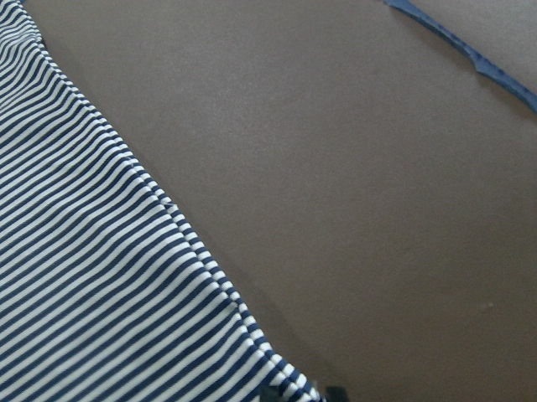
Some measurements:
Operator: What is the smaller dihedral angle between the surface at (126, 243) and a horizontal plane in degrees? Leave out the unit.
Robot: 6
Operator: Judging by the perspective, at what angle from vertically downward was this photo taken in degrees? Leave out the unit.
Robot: 23
